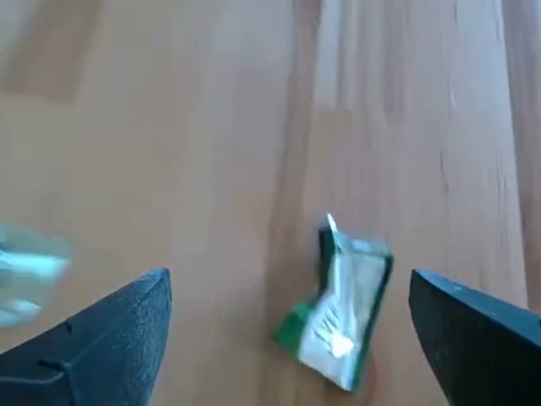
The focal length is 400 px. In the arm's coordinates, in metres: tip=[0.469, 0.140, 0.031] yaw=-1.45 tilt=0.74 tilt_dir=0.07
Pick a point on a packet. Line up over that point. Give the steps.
Packet: at (342, 315)
Going straight down, the gripper lands at: (283, 305)
Gap right in the image: about 0.020 m
Gap up in the image: about -0.003 m
Image right, in the arm's axes = (cos(yaw), sin(yaw)) = (cos(-1.45), sin(-1.45)) = (0.121, -0.993)
Image up, in the arm's axes = (-sin(yaw), cos(yaw)) = (0.993, 0.121)
Move = gap right * image right + gap up * image up = 0.020 * (0.121, -0.993) + (-0.003) * (0.993, 0.121) = (-0.001, -0.020) m
Goal = tip + move = (0.469, 0.140) + (-0.001, -0.020) = (0.468, 0.120) m
Distance to move = sqrt((-0.001)^2 + (-0.020)^2) = 0.02002 m
Lined up to begin with (within 0.02 m)? 0.02002 >= 0.02, so no
